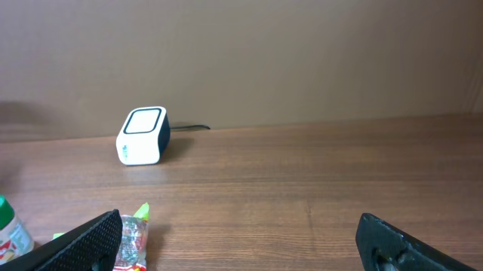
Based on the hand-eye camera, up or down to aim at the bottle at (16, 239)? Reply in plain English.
Camera frame says down.
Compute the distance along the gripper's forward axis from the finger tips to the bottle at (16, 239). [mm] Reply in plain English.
I'd say 145mm.
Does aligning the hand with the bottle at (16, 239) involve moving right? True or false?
False.
